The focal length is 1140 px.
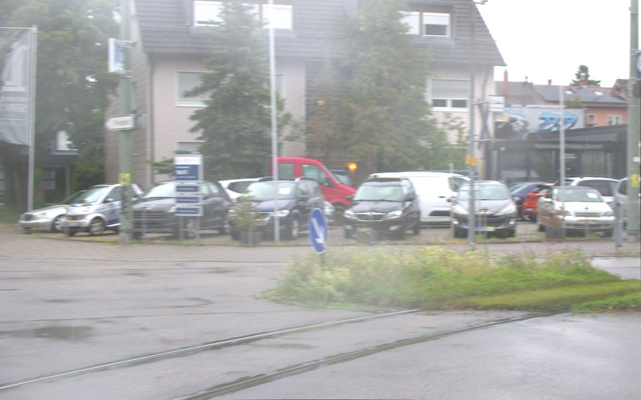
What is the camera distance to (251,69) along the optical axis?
137 feet

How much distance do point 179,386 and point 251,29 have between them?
34.9m

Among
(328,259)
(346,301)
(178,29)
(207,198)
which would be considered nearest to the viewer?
(346,301)

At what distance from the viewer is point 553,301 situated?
13654 millimetres

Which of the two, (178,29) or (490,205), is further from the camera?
(178,29)

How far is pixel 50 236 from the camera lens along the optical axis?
32246 mm

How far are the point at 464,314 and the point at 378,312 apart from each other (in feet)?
3.27

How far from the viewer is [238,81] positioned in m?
42.6

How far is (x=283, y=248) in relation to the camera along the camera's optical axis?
26556 mm

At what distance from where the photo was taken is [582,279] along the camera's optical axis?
54.0ft

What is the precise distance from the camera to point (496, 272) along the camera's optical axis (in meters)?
16.0

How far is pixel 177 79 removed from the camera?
4711 centimetres

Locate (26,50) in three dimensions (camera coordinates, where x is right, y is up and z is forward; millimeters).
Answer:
(-10022, 4977, 39299)

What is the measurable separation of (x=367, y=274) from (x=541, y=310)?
7.91ft

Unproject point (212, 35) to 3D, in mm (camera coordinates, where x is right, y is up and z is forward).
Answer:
(-4399, 6650, 47627)

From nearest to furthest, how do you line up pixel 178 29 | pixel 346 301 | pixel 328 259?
pixel 346 301 → pixel 328 259 → pixel 178 29

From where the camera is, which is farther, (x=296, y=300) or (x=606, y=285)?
(x=606, y=285)

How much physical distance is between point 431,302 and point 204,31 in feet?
116

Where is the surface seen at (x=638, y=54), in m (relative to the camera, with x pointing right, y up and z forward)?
(8.38, 3.69, 29.99)

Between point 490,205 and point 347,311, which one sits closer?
point 347,311

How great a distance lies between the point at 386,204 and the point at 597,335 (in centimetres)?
1855

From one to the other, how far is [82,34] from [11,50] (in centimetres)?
262

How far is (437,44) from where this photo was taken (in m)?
50.9
